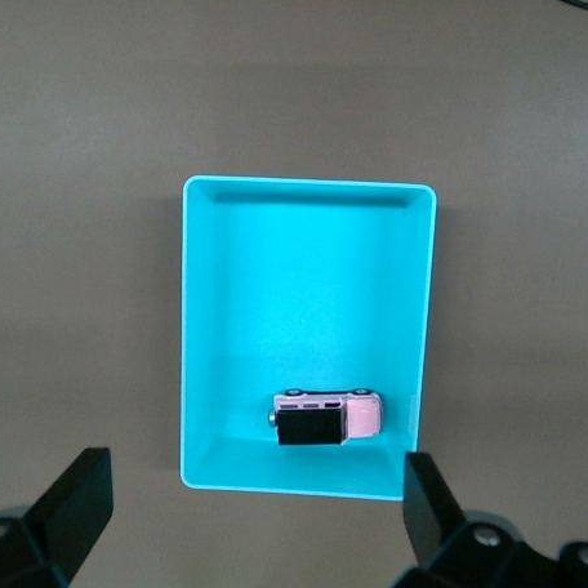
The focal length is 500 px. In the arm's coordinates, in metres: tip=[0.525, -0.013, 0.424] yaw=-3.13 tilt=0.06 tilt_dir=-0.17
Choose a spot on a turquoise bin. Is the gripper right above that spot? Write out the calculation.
Turquoise bin: at (307, 272)
Spot straight below the gripper: (302, 294)
Error right in the picture ≈ 0.005 m
Error up in the picture ≈ 0.026 m
Picture right, in the arm's axes = (cos(yaw), sin(yaw)) = (cos(-3.13), sin(-3.13)) = (-1.000, -0.012)
Picture up, in the arm's axes = (-sin(yaw), cos(yaw)) = (0.012, -1.000)
Move = error right × picture right + error up × picture up = 0.005 × (-1.000, -0.012) + 0.026 × (0.012, -1.000) = (-0.005, -0.026) m
Target = tip + move = (0.525, -0.013) + (-0.005, -0.026) = (0.520, -0.039) m
Distance to move = √((-0.005)² + (-0.026)²) = 0.026 m
Lined up (within 0.02 m)? 0.026 ≥ 0.02, so no
